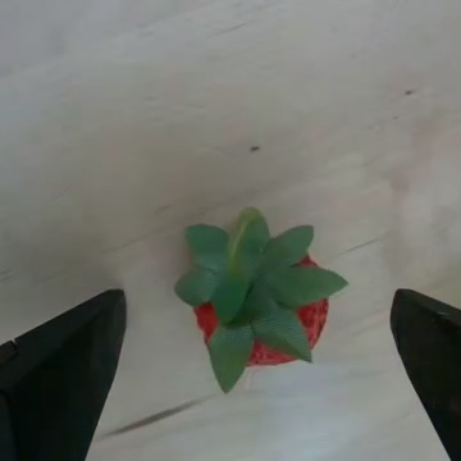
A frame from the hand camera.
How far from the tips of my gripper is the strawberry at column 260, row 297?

about 1.7 cm

